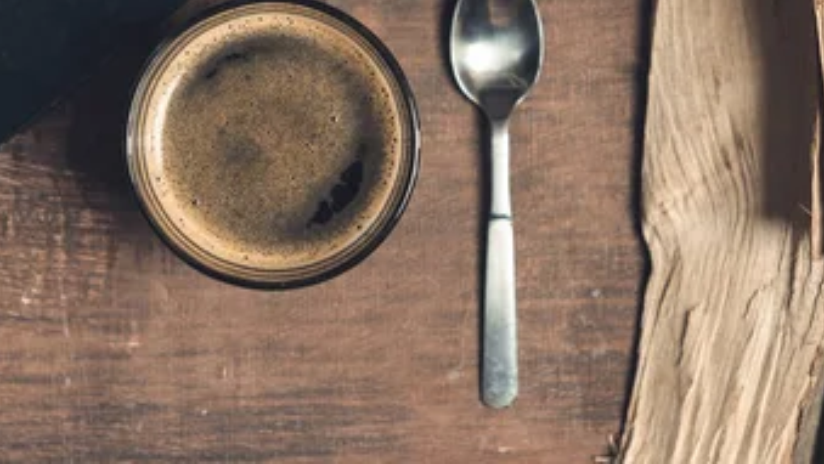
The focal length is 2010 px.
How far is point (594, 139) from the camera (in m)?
0.621
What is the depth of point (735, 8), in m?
0.614
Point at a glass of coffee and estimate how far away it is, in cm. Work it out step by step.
Location: (273, 142)
Edge pixels: (130, 168), (416, 115)
Span in pixels = √((416 − 130)² + (168 − 115)²) = 291 px
Real span ≈ 8.6 cm
Distance from the camera = focal length × real span ÷ span in pixels = 2010 × 8.6 ÷ 291 = 59.4 cm
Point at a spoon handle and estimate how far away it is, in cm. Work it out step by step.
Location: (499, 283)
Edge pixels: (499, 406), (501, 122)
Span in pixels = √((501 − 499)² + (406 − 122)²) = 284 px
Real span ≈ 8.7 cm
Distance from the camera = focal length × real span ÷ span in pixels = 2010 × 8.7 ÷ 284 = 61.6 cm
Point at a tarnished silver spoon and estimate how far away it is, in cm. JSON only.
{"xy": [499, 91], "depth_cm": 61.5}
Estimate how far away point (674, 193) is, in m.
0.615
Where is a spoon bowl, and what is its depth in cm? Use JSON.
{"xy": [497, 42], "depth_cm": 61.5}
